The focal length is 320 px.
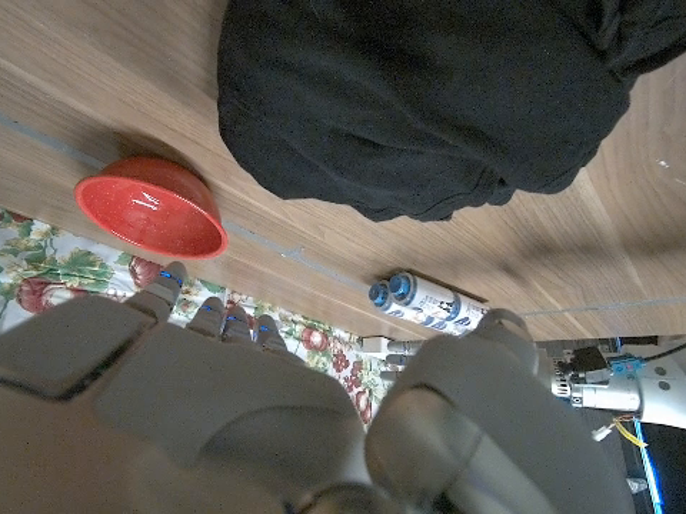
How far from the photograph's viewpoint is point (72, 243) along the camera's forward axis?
48.9 cm

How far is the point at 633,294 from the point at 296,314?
0.634 metres

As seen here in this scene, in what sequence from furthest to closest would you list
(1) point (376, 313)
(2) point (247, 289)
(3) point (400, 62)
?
(1) point (376, 313)
(2) point (247, 289)
(3) point (400, 62)

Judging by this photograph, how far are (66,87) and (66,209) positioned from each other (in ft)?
0.849

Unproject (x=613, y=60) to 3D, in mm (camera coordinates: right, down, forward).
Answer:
(133, -91, 182)

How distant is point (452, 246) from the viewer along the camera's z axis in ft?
1.491

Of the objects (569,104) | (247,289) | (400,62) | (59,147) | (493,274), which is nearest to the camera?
(400,62)

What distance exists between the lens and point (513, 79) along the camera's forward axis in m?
0.190

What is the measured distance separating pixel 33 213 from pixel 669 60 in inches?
27.52

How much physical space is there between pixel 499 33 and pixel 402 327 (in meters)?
0.745

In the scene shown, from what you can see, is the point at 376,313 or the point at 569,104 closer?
the point at 569,104

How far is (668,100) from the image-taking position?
254 millimetres

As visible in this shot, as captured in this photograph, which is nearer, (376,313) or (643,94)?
(643,94)

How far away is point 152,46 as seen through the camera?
0.216 metres

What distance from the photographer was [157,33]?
0.685ft

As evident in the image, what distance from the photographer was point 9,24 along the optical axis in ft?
0.660

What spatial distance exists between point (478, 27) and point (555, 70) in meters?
0.050

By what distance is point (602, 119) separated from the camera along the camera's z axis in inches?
8.48

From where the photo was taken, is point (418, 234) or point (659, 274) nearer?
point (418, 234)

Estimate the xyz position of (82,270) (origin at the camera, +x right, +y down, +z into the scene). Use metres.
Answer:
(-0.455, 0.021, 0.492)

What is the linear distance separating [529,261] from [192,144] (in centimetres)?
45.7

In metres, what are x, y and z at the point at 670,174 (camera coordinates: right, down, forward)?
(0.278, -0.065, 0.319)

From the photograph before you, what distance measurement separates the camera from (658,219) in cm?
37.6
